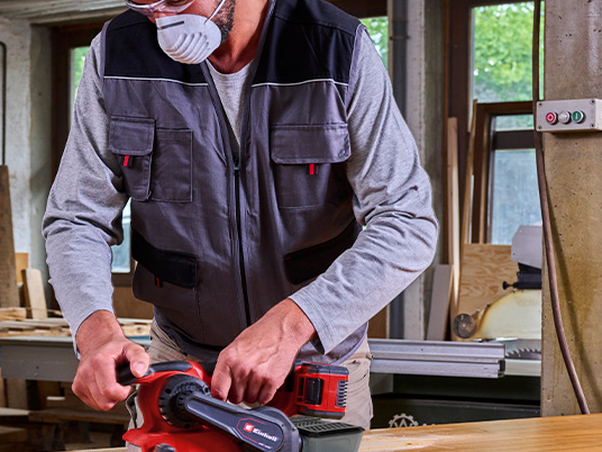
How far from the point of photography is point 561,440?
6.03 feet

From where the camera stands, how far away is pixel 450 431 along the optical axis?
1925 mm

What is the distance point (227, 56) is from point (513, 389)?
201 centimetres

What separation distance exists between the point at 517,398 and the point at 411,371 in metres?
0.37

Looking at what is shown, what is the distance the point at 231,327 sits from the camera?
1.94 metres

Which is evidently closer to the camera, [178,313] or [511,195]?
[178,313]

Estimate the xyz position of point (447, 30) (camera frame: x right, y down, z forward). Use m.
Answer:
(0.92, -1.22, 6.78)

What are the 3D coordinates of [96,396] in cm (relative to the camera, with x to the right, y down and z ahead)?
(-30, 25, 160)

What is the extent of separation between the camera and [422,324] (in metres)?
6.71

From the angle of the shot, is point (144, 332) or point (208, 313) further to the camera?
point (144, 332)

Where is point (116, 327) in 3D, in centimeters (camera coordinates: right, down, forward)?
(-29, 16, 168)

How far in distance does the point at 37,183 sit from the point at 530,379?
555 centimetres

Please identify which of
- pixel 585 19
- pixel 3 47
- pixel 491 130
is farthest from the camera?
pixel 3 47

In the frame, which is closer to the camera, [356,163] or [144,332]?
[356,163]

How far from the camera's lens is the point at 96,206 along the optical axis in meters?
1.94

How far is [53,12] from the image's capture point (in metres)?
7.92

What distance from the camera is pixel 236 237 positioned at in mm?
1887

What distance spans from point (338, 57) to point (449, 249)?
474 cm

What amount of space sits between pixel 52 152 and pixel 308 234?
266 inches

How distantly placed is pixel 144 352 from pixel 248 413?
181 mm

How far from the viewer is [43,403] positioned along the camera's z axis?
7381mm

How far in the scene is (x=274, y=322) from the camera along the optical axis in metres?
1.67

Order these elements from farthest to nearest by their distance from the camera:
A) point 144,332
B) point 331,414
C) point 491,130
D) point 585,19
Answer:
1. point 491,130
2. point 144,332
3. point 585,19
4. point 331,414
